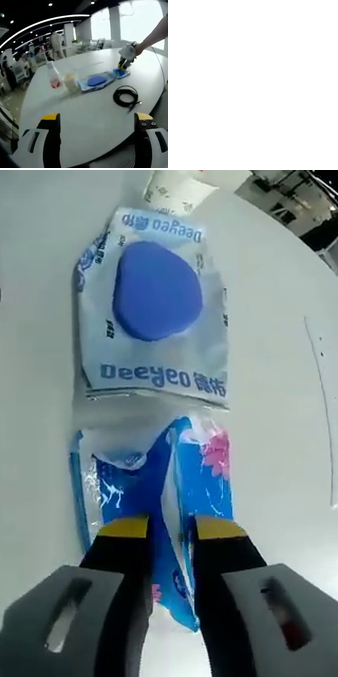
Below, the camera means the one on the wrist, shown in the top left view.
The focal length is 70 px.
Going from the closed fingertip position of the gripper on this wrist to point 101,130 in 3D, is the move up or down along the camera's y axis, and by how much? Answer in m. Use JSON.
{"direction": "down", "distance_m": 0.097}

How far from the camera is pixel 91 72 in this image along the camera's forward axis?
526 mm

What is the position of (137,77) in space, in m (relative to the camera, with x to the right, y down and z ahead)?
(0.336, -0.039, 0.378)

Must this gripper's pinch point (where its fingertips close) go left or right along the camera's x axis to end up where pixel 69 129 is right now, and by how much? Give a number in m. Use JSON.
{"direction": "left", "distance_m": 0.073}

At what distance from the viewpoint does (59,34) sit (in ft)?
7.17

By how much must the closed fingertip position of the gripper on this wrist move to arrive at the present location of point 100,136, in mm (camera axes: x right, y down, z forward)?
(23, 107, 55)

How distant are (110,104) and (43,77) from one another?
612 mm

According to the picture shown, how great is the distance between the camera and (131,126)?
17.3 cm

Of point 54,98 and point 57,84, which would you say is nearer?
point 57,84

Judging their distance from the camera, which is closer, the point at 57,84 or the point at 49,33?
the point at 57,84

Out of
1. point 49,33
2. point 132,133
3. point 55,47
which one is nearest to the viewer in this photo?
point 132,133

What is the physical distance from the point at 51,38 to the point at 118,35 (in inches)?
102.08

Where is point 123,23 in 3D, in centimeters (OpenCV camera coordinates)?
(135.7, -230.4, 177.4)

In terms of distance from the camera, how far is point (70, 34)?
4.72m

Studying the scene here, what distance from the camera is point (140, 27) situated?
4.324 ft

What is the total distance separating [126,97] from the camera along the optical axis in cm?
27.8

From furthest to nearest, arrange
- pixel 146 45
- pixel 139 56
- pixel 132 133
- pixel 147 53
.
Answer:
pixel 147 53 > pixel 139 56 > pixel 146 45 > pixel 132 133

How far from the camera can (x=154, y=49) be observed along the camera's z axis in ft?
4.00

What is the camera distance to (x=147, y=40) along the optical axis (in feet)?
0.70

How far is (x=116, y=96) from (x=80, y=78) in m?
0.26

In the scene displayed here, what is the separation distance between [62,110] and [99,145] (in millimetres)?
198

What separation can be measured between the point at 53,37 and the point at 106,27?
97.98 inches

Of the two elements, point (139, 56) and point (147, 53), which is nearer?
point (139, 56)

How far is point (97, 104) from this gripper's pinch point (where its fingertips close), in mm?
168

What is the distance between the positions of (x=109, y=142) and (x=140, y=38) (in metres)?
2.75

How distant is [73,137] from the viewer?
0.19m

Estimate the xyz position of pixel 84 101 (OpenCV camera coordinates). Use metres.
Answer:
(0.001, 0.072, 0.313)
